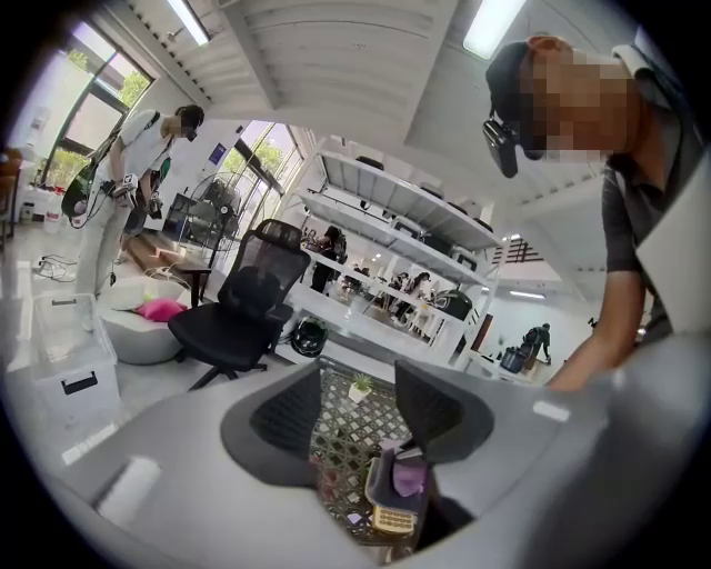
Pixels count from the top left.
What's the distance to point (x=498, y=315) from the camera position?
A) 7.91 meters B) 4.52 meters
B)
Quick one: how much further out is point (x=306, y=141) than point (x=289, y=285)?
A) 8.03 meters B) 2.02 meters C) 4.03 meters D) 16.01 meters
C)
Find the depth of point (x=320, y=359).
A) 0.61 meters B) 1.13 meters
A)
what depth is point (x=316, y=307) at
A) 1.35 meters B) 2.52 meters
A)
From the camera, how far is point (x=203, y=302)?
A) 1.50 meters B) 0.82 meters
A)
